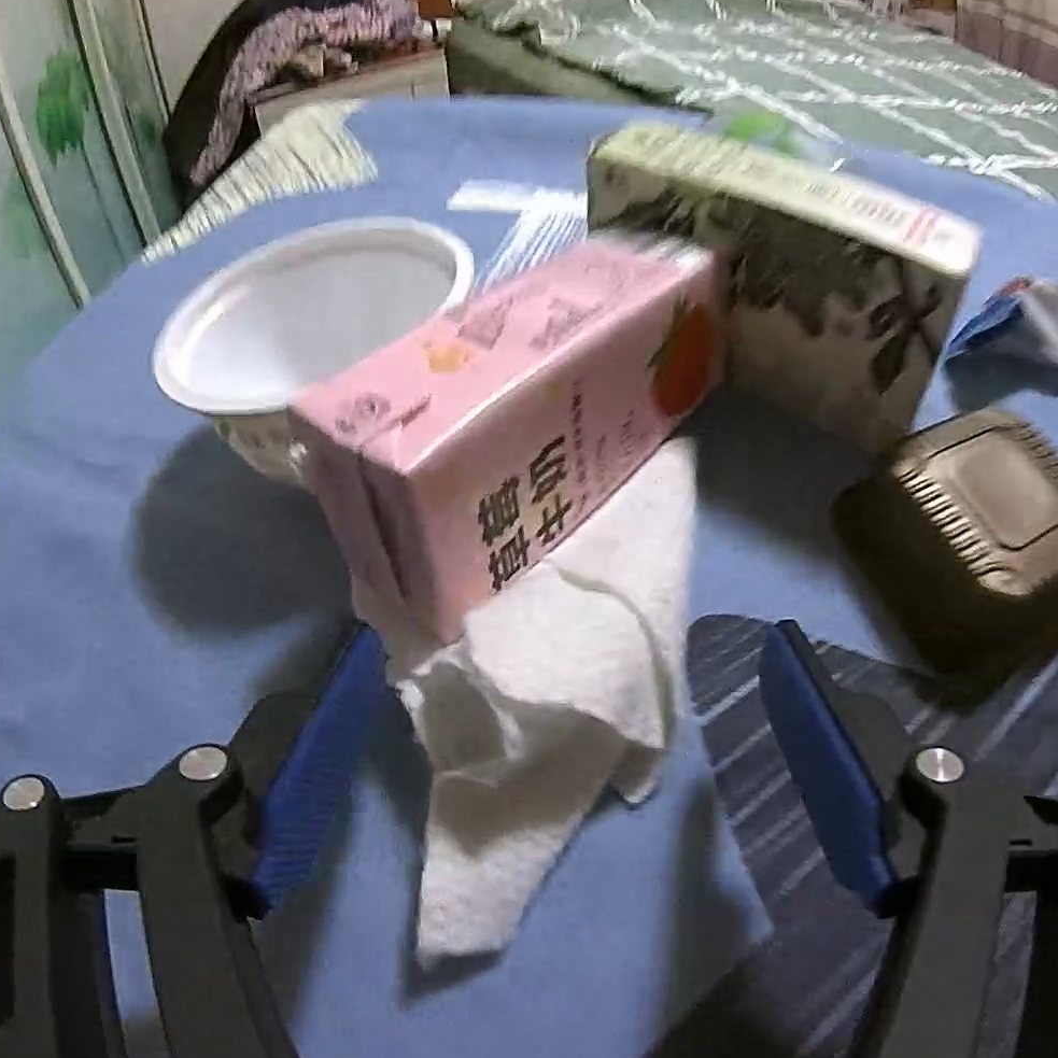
Estimate the pink carton located at (482,435)'s real width, not how big it looks in the image. (in inches)

2.3 inches.

Ranking the pink carton located at (482,435) and the bowl located at (304,308) by distance from the camera, which comes out farther?

The bowl.

How far is the bowl located at (304,308) away from the pink carton located at (482,435), in inches?

4.9 inches.

